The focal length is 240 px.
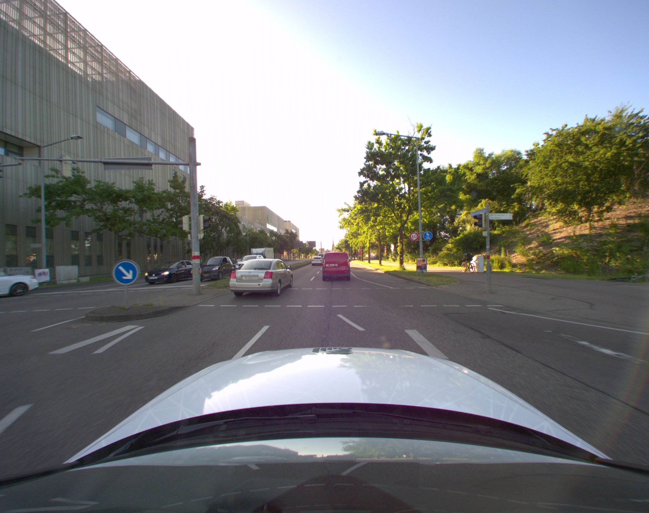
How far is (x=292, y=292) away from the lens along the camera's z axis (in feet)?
34.3

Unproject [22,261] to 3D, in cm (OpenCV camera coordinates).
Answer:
(-2637, 55, 2086)

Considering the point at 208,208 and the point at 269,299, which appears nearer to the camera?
the point at 269,299

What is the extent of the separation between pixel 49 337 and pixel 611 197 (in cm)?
2762

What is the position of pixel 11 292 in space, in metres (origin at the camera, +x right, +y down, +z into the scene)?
(-15.88, 1.83, 12.14)

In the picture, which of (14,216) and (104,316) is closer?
(104,316)

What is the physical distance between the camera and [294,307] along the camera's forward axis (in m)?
7.50

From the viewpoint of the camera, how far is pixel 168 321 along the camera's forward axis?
5.85 m

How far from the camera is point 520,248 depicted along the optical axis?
17911 millimetres

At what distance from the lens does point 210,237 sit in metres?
38.3

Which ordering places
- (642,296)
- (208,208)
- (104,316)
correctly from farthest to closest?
(208,208)
(642,296)
(104,316)

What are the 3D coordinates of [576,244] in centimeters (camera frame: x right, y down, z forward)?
(1584, -70, 1556)

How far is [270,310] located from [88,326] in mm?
4103

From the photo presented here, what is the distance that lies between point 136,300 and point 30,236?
2324cm

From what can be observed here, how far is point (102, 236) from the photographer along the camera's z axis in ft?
92.1

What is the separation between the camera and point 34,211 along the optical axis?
21766 mm

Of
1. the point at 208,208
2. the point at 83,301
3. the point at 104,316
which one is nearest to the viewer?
the point at 104,316

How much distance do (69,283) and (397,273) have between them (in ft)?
81.5

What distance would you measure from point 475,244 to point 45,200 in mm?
37819

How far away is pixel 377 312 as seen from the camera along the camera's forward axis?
6.73m

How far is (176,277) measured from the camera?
624 inches

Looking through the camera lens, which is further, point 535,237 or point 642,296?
point 535,237

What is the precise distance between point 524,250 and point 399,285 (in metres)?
12.1
